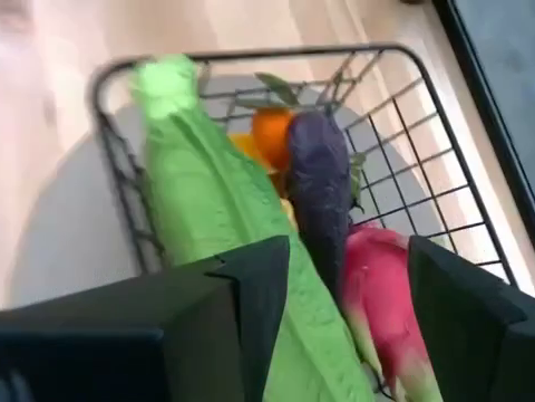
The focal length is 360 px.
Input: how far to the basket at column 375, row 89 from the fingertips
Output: 37.8 cm.
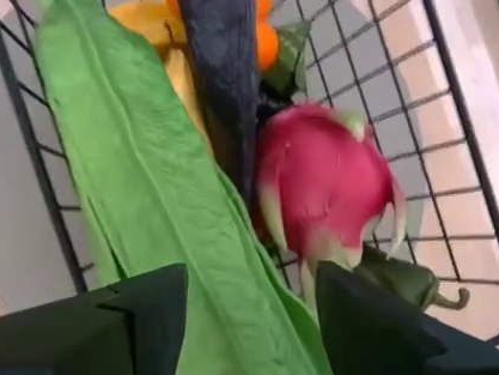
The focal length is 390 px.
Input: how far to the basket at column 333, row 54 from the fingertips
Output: 31.1 cm.
